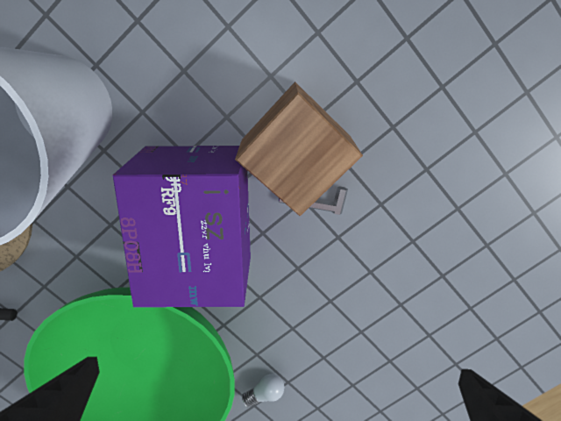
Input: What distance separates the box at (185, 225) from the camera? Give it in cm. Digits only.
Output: 24.6
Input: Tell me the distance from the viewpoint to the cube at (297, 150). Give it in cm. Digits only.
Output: 24.4
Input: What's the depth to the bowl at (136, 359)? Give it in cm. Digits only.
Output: 35.4
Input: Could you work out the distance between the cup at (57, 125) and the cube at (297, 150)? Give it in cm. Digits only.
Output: 11.7
